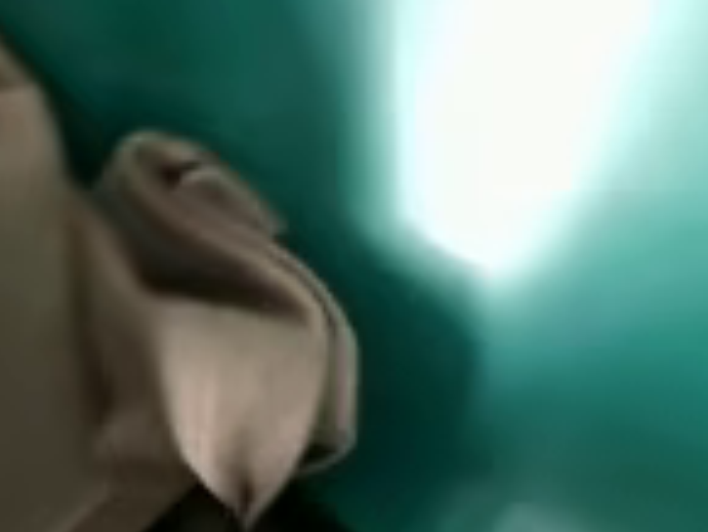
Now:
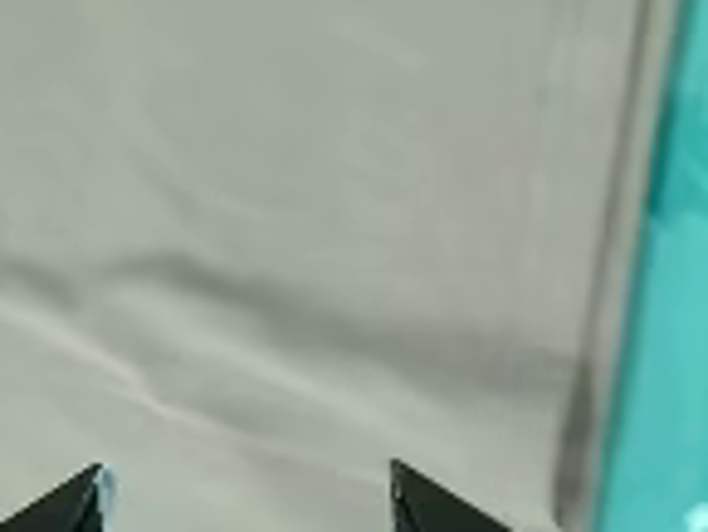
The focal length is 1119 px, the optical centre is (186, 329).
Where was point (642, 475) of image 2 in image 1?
out of view
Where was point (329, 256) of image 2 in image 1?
out of view
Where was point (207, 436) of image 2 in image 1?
out of view
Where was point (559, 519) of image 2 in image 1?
out of view
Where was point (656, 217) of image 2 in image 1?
out of view
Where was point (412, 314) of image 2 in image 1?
out of view
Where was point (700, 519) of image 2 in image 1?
out of view
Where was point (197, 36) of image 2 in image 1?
out of view
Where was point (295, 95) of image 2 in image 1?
out of view
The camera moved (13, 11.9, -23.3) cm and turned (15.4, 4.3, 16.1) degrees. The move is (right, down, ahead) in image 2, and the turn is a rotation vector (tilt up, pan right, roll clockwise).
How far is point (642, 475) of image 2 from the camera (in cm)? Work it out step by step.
Match in image 1: out of view, so can't triangulate
Estimated depth ≈ 31.2 cm
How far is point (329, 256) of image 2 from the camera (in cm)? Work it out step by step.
Match in image 1: out of view, so can't triangulate
Estimated depth ≈ 33.1 cm
